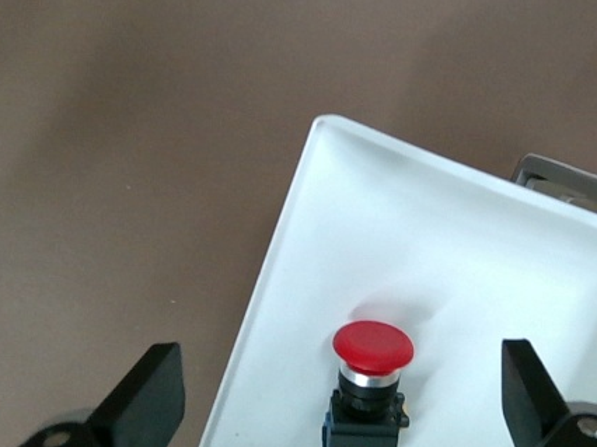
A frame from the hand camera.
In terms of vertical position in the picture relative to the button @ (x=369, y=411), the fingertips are further up.
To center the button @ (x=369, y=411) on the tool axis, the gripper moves 8 mm right and 69 mm down.
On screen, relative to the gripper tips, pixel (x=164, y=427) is lower.
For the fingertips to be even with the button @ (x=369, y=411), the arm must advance 79 mm.
